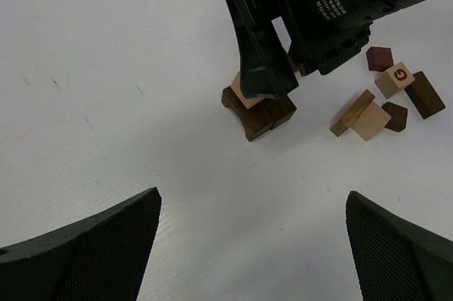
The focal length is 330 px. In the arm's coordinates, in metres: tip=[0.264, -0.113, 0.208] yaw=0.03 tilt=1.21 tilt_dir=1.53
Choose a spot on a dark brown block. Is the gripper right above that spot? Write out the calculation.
Dark brown block: at (422, 93)
Where the gripper would land: (224, 233)
Offset right in the image ~ 0.248 m
Offset up in the image ~ 0.184 m
Image right, in the arm's axes = (cos(yaw), sin(yaw)) = (cos(0.03), sin(0.03)) = (1.000, 0.030)
Image up, in the arm's axes = (-sin(yaw), cos(yaw)) = (-0.030, 1.000)
Move = offset right * image right + offset up * image up = 0.248 * (1.000, 0.030) + 0.184 * (-0.030, 1.000) = (0.242, 0.191) m
Goal = tip + move = (0.264, -0.113) + (0.242, 0.191) = (0.506, 0.078) m
Distance to move = sqrt(0.242**2 + 0.191**2) = 0.308 m
Lined up (within 0.02 m)? 0.308 >= 0.02, so no
